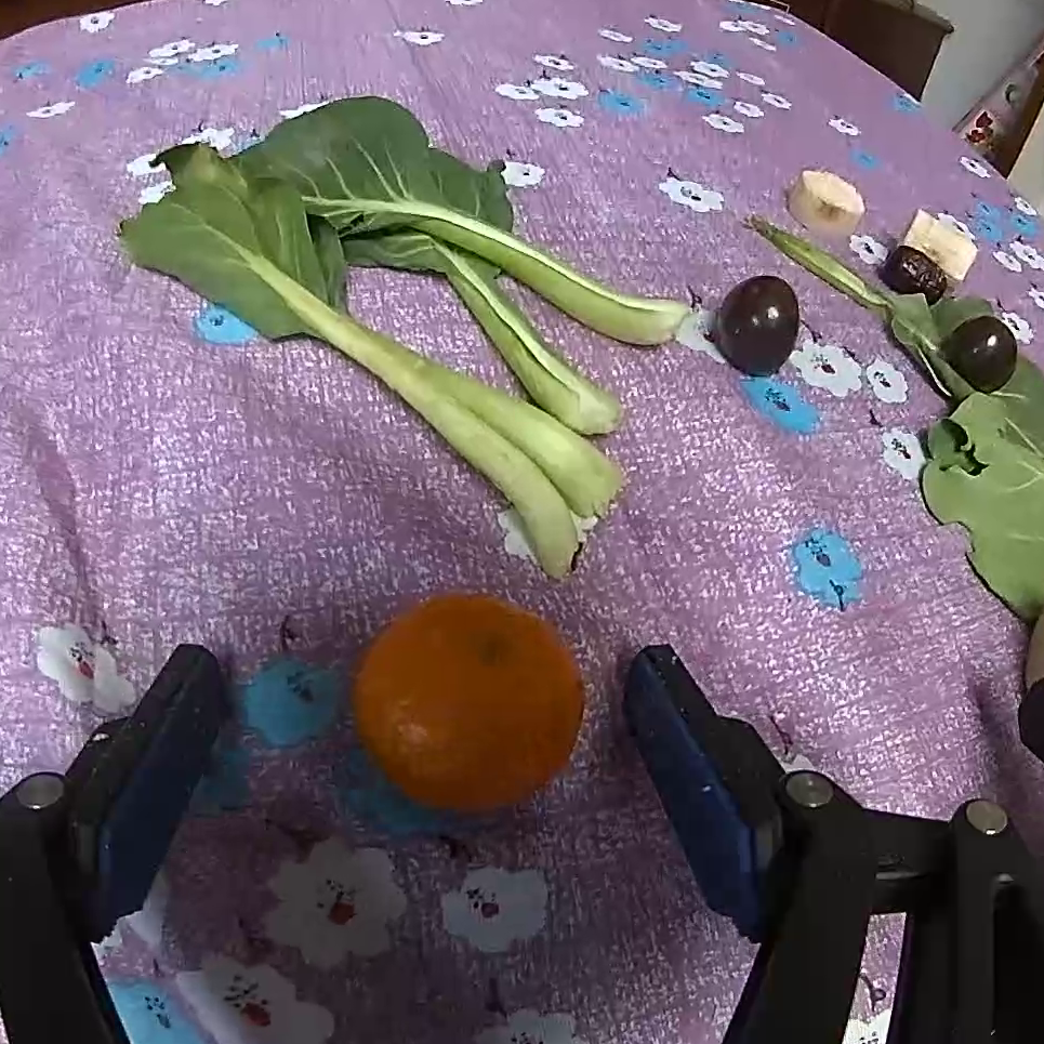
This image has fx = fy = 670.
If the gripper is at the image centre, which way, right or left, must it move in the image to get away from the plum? left
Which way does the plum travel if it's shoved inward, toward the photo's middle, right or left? left
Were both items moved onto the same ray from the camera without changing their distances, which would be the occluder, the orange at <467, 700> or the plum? the orange
